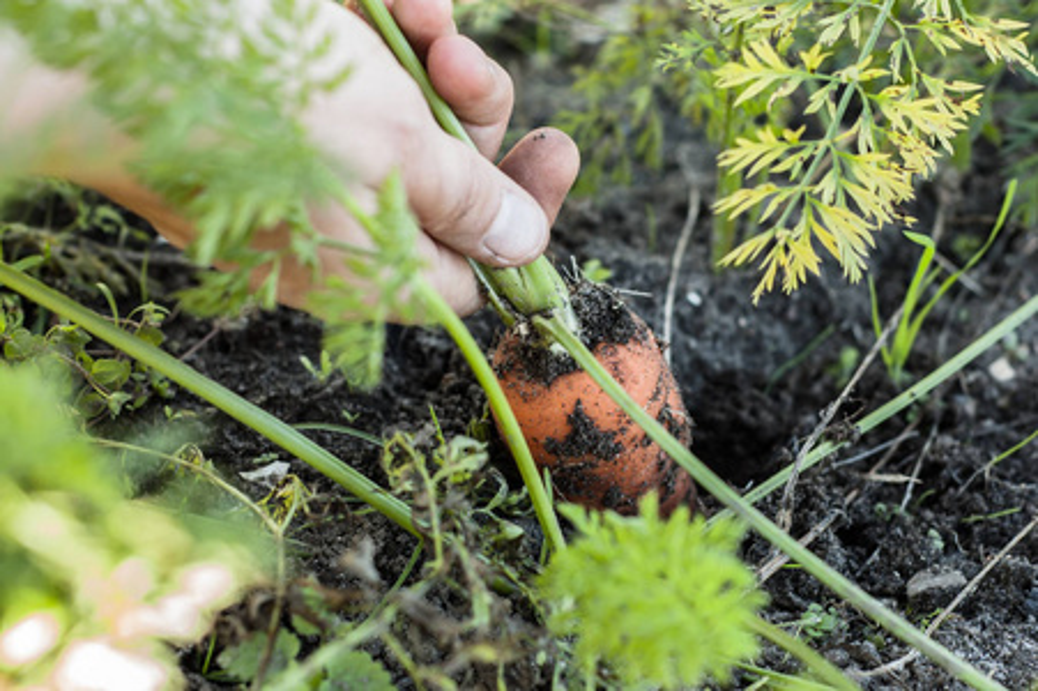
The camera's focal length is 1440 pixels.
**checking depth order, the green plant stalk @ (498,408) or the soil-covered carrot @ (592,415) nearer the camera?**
Should be the green plant stalk.

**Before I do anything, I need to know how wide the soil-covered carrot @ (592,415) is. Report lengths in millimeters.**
44 millimeters, roughly.

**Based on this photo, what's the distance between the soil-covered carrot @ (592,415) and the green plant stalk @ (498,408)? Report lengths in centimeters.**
Looks like 6.7 centimeters.

